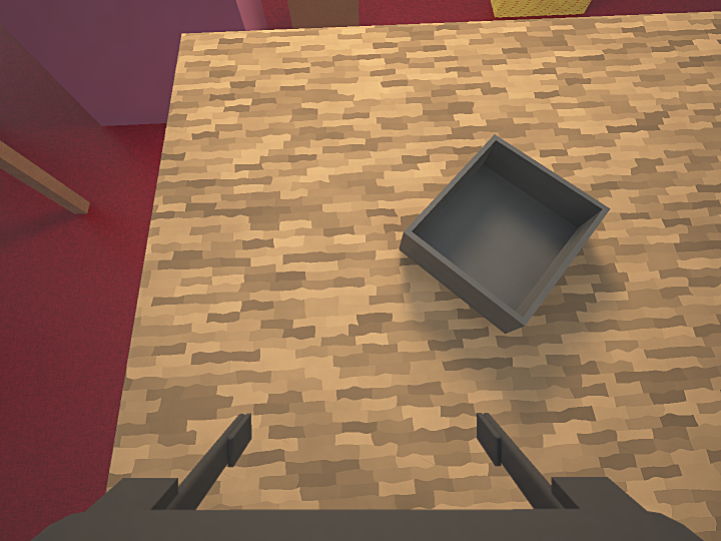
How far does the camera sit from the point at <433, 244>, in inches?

About 15.5 inches

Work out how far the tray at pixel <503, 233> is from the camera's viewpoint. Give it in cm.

About 39.7 centimeters

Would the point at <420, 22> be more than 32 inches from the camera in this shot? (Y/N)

Y

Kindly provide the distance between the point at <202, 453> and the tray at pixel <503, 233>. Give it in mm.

About 389 millimeters

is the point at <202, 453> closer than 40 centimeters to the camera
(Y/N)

Y

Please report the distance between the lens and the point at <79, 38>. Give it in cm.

About 119.4 centimeters

